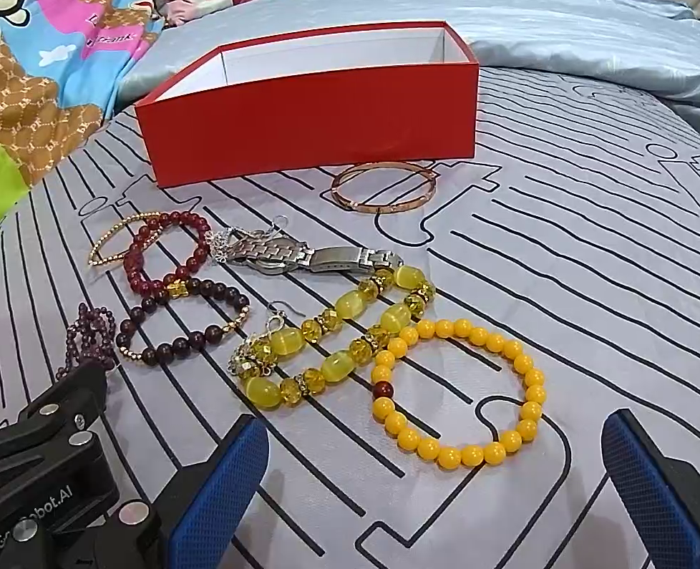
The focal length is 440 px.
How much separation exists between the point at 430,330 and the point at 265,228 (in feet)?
0.390

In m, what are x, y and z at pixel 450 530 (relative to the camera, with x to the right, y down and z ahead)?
(0.027, 0.073, 0.115)

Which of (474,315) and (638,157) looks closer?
(474,315)

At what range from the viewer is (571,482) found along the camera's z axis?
0.388 feet

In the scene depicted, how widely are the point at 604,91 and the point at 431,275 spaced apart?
0.339m

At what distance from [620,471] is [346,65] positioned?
42.1cm

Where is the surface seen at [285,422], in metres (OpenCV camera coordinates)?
(-0.025, 0.049, 0.154)

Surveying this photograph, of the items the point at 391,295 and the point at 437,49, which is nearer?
the point at 391,295

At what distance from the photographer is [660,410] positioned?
12.7 cm

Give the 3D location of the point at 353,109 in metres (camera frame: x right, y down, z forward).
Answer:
(-0.001, -0.108, 0.262)

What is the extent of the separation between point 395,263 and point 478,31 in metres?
0.392

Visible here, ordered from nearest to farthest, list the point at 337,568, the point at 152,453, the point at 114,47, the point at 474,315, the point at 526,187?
the point at 337,568, the point at 152,453, the point at 474,315, the point at 526,187, the point at 114,47

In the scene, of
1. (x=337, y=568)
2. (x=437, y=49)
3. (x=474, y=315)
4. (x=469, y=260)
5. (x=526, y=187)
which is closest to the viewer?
(x=337, y=568)

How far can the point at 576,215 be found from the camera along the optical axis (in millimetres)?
218

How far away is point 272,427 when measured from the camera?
0.502 ft

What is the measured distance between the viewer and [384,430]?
0.478 feet

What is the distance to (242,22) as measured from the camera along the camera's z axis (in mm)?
674

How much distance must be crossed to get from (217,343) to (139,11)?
838mm

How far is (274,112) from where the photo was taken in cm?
26.7

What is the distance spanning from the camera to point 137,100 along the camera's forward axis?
1.721 feet

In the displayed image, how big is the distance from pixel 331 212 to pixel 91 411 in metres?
0.163

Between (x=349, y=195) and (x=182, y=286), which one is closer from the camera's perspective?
(x=182, y=286)

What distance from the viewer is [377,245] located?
220mm
